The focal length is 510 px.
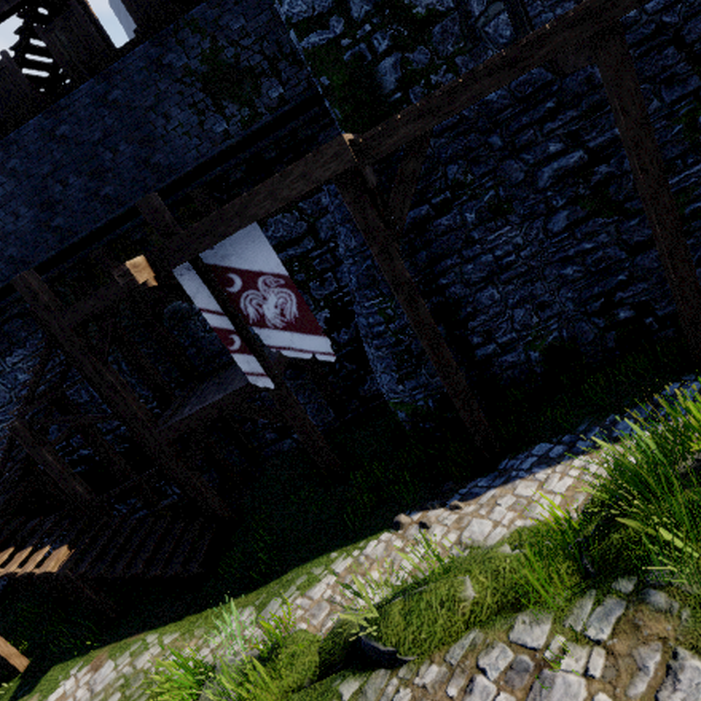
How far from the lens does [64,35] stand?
41.7ft

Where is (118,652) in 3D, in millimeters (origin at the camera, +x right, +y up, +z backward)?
(-4537, -6009, -10277)

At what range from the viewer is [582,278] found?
9.68m

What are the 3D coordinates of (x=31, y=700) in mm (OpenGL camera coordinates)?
(-6329, -7024, -10477)

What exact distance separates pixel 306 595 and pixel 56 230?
10.7 m

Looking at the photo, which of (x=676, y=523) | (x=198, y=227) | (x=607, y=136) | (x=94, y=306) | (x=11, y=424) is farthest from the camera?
(x=11, y=424)

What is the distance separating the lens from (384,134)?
7.45 m

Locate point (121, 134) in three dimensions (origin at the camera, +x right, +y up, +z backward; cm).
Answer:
(-518, 494, -1245)

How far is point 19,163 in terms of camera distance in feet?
42.0

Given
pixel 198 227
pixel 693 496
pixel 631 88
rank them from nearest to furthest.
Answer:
pixel 693 496 → pixel 631 88 → pixel 198 227

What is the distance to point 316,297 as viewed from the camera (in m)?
14.0

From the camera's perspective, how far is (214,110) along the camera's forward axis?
12.2 m

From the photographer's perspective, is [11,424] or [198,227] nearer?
[198,227]

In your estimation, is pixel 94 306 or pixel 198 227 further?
pixel 94 306

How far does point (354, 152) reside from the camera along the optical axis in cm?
759

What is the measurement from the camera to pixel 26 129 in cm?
1253

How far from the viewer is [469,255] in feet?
32.7

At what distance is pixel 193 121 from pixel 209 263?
5336 mm

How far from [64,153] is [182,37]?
3855mm

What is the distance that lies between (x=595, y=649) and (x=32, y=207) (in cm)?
1457

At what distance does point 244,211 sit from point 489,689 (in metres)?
6.86

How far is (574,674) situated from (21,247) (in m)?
14.8

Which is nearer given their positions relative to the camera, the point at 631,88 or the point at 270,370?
the point at 631,88
